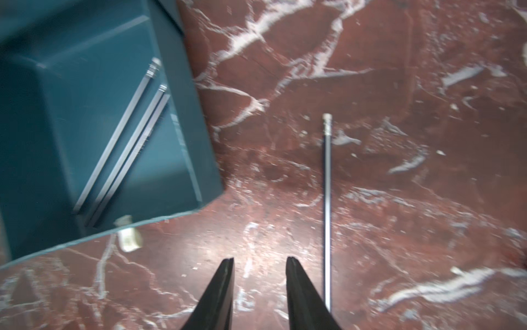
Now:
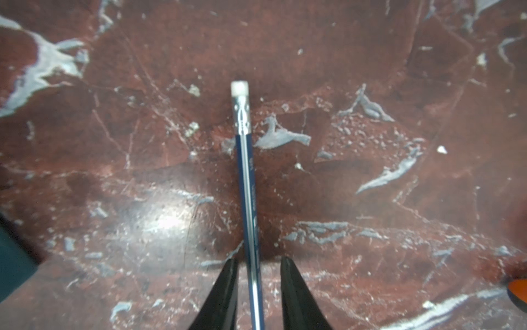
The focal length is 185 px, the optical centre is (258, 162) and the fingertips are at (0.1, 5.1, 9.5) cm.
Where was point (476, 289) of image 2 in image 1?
[499, 265]
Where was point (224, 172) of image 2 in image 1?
[315, 154]
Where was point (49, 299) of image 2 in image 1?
[220, 213]
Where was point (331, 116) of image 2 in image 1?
[370, 131]
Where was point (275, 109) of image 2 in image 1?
[342, 126]
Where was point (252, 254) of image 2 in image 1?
[327, 202]
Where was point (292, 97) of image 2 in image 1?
[350, 121]
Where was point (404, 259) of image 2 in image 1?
[428, 225]
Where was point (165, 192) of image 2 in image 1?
[286, 162]
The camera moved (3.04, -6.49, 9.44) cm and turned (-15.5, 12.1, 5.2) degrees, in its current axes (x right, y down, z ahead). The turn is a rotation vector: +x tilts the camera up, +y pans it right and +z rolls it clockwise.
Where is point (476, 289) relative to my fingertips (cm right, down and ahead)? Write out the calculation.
Match in image 1: (499, 265)
Lens distortion: small
With the camera's turn undone = (499, 265) rotated by (15.5, -12.1, -5.2) degrees = (407, 179)
Parallax in y = 179 - 289 = -110 px
Pixels from centre = 179 - 162 = 17 px
Depth = (focal length * move down - pixels from centre * move ahead) / parallax = (185 * (-6.49) - 17 * 9.44) / (-110) = (-1200.65 - 160.48) / (-110) = -1361.13 / (-110) = 12.4 cm
Right of the camera ≈ 14.6 cm
Down from the camera ≈ 7.9 cm
From the fingertips = (right, down, depth) - fingertips = (14.6, 7.9, 12.4) - (0.1, 5.1, 9.5) = (14.5, 2.8, 2.9) cm
Would the fingertips close on that exact spot? no
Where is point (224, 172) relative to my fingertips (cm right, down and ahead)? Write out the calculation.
Match in image 1: (315, 154)
Lens distortion: small
With the camera's turn undone = (315, 154) rotated by (15.5, -12.1, -5.2) degrees = (273, 100)
Parallax in y = 100 - 172 = -72 px
Pixels from centre = 100 - 162 = -62 px
Depth = (focal length * move down - pixels from centre * move ahead) / parallax = (185 * (-6.49) - (-62) * 9.44) / (-72) = (-1200.65 - (-585.28)) / (-72) = -615.37 / (-72) = 8.5 cm
Right of the camera = (x - centre x) * depth / focal length = (224 - 258) * 8.5 / 185 = -1.6 cm
Down from the camera = (y - centre y) * depth / focal length = (172 - 162) * 8.5 / 185 = 0.5 cm
From the fingertips = (right, down, depth) - fingertips = (-1.6, 0.5, 8.5) - (0.1, 5.1, 9.5) = (-1.7, -4.6, -1.0) cm
Would the fingertips close on that exact spot? no
